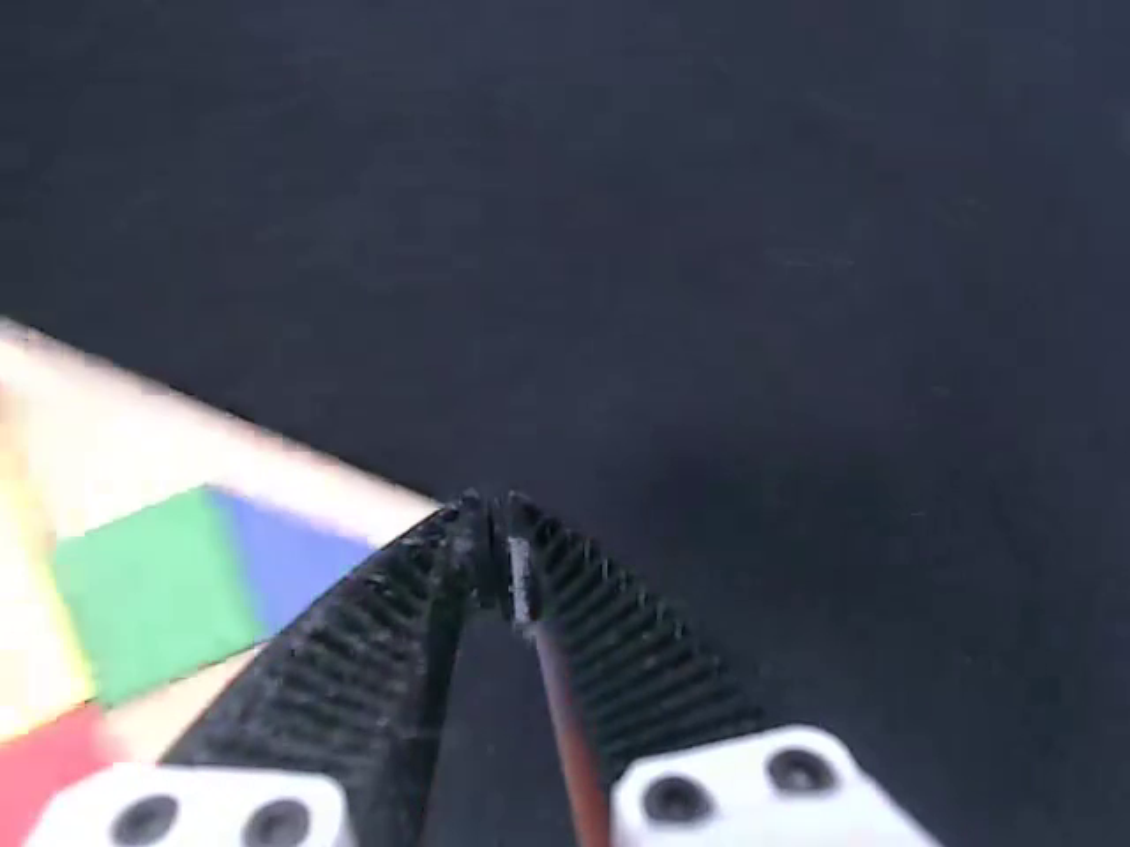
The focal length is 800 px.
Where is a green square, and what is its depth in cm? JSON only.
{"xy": [149, 593], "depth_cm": 17.1}
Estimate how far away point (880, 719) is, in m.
0.200
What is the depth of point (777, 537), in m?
0.196
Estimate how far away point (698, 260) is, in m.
0.194
